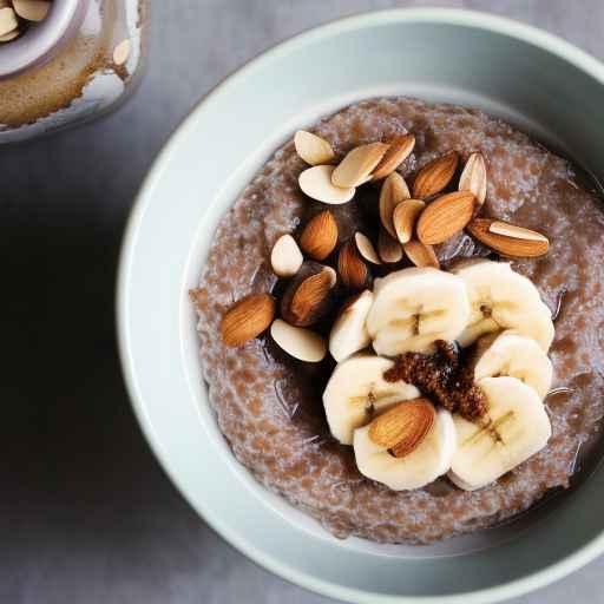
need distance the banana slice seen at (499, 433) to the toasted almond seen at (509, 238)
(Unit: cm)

5.5 cm

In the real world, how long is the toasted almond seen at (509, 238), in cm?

2.4 cm

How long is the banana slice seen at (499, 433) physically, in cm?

3.4 cm

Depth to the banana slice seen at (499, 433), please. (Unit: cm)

38.8 cm

